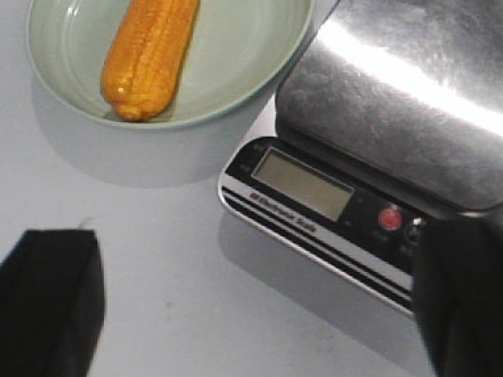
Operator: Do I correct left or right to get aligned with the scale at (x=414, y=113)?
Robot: Right.
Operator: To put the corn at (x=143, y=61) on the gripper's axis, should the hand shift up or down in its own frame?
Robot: The gripper should go down.
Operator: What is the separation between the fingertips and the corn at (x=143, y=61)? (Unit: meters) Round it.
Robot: The corn at (x=143, y=61) is 0.28 m away.
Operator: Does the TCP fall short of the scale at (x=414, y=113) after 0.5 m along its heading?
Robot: no
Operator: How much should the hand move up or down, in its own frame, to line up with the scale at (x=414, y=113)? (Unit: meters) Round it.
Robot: It's 0.06 m down.
